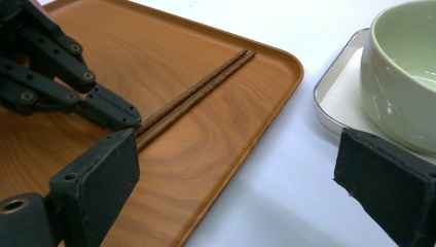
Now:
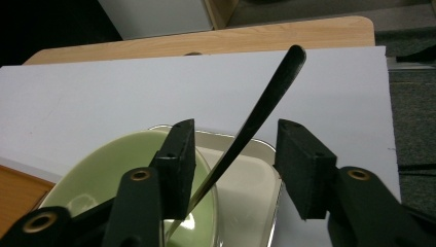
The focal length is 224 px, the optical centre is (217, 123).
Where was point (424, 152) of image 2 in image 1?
out of view
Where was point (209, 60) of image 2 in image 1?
out of view
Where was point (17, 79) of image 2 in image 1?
out of view
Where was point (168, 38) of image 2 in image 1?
out of view
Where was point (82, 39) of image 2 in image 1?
out of view
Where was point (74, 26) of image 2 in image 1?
out of view
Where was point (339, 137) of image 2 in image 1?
out of view
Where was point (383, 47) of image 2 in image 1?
out of view
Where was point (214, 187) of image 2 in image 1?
moved
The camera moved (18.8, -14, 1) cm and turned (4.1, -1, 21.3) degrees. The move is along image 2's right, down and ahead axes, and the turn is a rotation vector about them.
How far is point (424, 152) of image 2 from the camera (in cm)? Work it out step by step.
Same point in image 1: out of view, so can't triangulate
Depth ~ 72.4 cm
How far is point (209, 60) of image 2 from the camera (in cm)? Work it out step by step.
Same point in image 1: out of view, so can't triangulate
Depth ~ 30.1 cm
